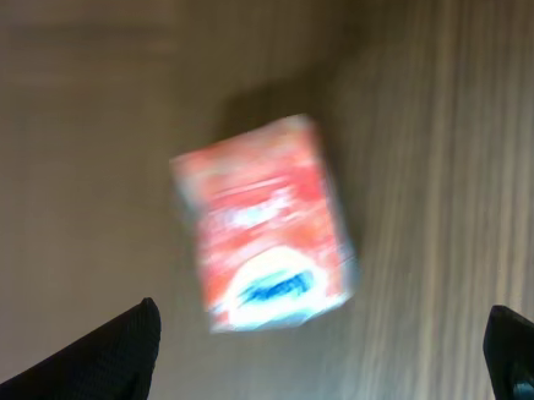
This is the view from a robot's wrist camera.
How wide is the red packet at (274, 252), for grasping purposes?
Somewhere near 5.4 cm.
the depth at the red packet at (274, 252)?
That's 14.7 cm.
